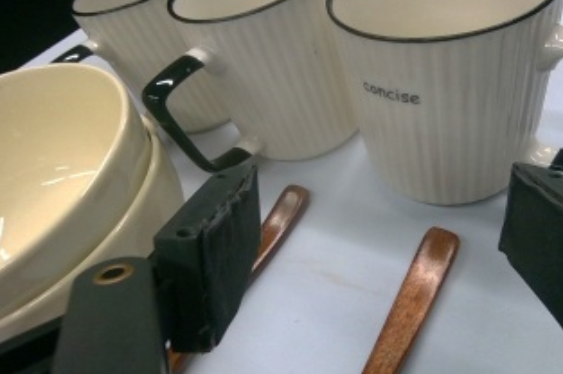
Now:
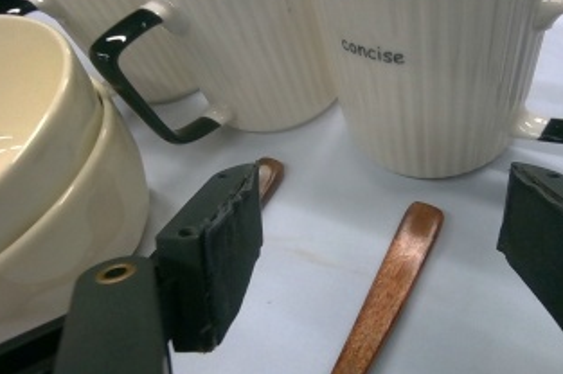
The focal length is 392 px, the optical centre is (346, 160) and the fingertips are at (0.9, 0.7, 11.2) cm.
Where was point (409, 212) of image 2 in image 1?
[427, 237]
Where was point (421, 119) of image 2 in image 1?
[437, 152]
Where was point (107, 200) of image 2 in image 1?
[153, 227]
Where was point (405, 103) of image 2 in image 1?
[422, 138]
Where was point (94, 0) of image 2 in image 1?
[143, 46]
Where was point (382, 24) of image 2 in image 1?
[399, 70]
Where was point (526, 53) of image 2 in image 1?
[532, 91]
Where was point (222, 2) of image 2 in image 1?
[256, 48]
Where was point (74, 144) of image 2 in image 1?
[129, 176]
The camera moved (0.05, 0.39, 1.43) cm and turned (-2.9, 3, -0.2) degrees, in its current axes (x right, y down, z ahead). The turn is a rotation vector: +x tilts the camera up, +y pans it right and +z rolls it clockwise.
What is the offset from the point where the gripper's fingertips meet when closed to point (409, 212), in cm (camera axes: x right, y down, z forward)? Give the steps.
Match in image 1: (427, 237)
Lens distortion: small
Corrected for the turn = (427, 237) rotated by (2.9, -3, 0.2) degrees = (405, 216)
Disparity in x = 405 - 409 = -4 px, too small to triangulate
Estimated depth ~ 16.5 cm
Right of the camera = (x - centre x) * depth / focal length = (409 - 346) * 16.5 / 392 = 2.7 cm
Down from the camera = (y - centre y) * depth / focal length = (212 - 160) * 16.5 / 392 = 2.2 cm
From the fingertips = (right, down, depth) - fingertips = (2.7, 2.2, 16.5) - (0.9, 0.7, 11.2) = (1.8, 1.5, 5.3) cm
Would the fingertips close on that exact spot? no
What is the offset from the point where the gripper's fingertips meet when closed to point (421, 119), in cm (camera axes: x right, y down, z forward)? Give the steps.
Match in image 1: (437, 152)
Lens distortion: small
Corrected for the turn = (437, 152) rotated by (2.9, -3, 0.2) degrees = (416, 133)
Disparity in y = 133 - 119 = 14 px
Pixels from centre = 133 - 160 = -27 px
Depth = (focal length * move down - pixels from centre * move ahead) / disparity = (392 * 0.39 - (-27) * 1.43) / 14 = (152.88 - (-38.61)) / 14 = 191.49 / 14 = 13.7 cm
Right of the camera = (x - centre x) * depth / focal length = (421 - 346) * 13.7 / 392 = 2.6 cm
Down from the camera = (y - centre y) * depth / focal length = (119 - 160) * 13.7 / 392 = -1.4 cm
From the fingertips = (right, down, depth) - fingertips = (2.6, -1.4, 13.7) - (0.9, 0.7, 11.2) = (1.7, -2.1, 2.5) cm
Would the fingertips close on that exact spot? no
